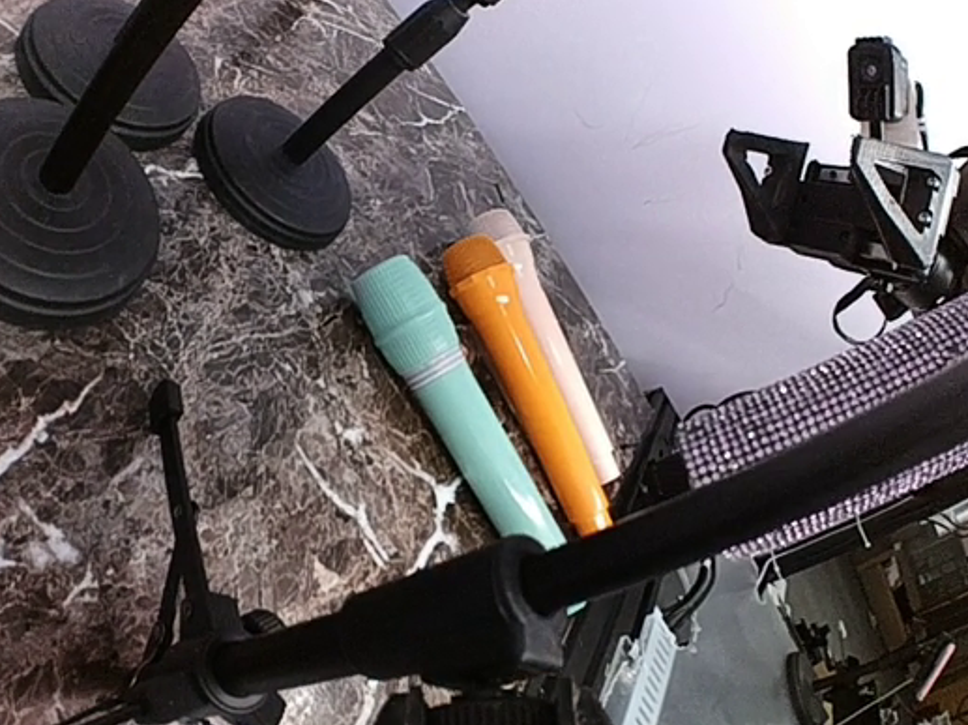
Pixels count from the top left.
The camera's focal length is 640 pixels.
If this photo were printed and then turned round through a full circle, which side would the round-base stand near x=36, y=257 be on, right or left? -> left
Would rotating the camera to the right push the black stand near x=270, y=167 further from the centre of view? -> yes
